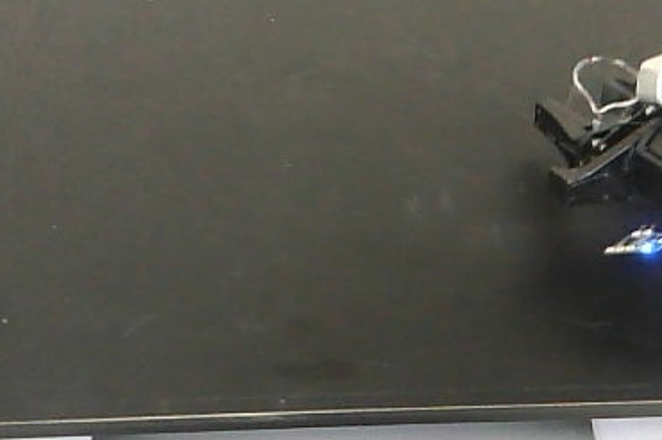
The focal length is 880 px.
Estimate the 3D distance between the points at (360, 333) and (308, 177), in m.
0.127
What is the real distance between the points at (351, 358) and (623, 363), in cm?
16.8
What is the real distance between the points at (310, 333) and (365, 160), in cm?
14.6
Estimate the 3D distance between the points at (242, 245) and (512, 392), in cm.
19.8
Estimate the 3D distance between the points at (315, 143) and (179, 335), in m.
0.175
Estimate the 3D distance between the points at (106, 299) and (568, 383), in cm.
29.6
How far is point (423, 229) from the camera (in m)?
0.606
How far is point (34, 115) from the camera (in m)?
0.667
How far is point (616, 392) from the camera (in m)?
0.537
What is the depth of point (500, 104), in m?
0.676
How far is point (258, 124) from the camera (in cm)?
66.9
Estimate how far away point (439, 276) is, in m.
0.582
